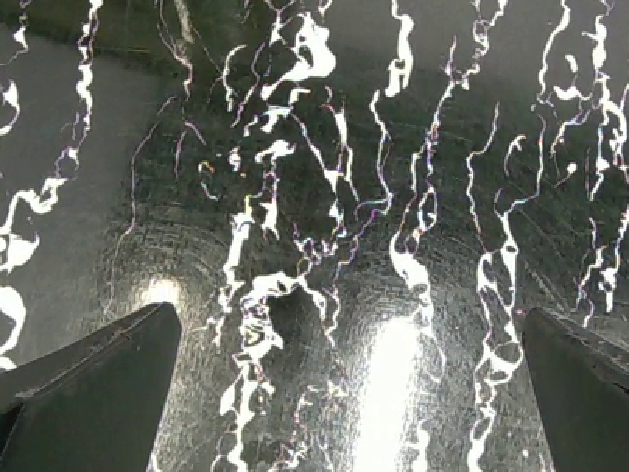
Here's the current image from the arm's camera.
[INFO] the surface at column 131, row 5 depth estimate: 356 mm
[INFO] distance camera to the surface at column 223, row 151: 352 mm
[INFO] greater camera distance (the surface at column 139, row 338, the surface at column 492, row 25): the surface at column 492, row 25
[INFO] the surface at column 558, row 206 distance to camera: 365 mm
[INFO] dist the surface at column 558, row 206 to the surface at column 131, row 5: 279 mm
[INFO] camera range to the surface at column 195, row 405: 337 mm
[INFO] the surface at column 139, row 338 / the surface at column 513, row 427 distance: 285 mm
